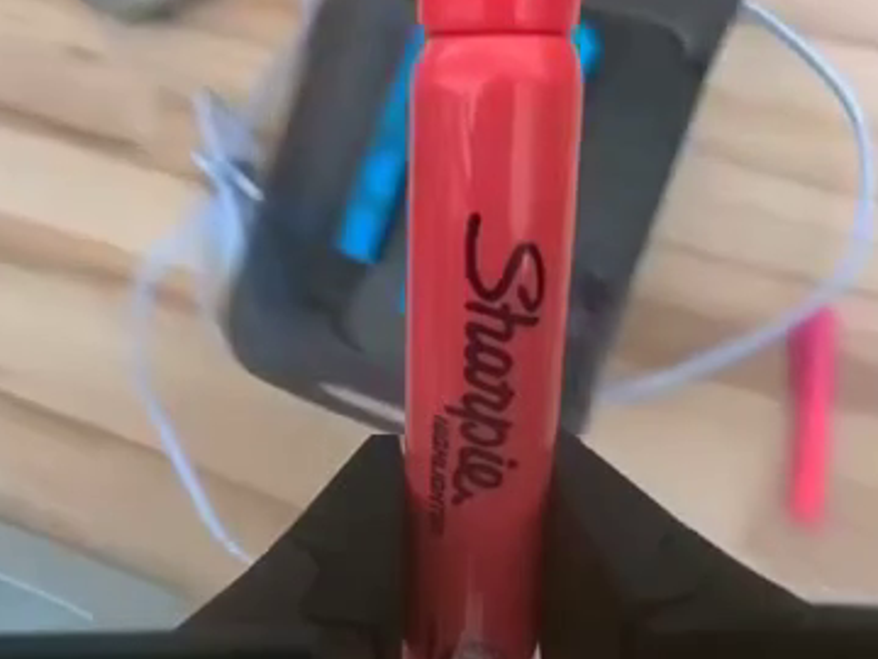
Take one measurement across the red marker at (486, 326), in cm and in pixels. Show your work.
Real span ~ 1.6 cm
Edges: (408, 325), (564, 328)
Apparent span = sqrt((564 - 408)**2 + (328 - 325)**2) = 156 px
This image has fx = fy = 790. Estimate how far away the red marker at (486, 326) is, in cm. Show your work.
Depth = focal length * real span / apparent span = 790 * 1.6 / 156 = 8.1 cm
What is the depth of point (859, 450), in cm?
31.0
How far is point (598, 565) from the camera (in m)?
0.07
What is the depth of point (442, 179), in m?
0.08
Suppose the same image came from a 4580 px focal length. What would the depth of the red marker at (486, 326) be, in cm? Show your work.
Depth = focal length * real span / apparent span = 4580 * 1.6 / 156 = 47.0 cm
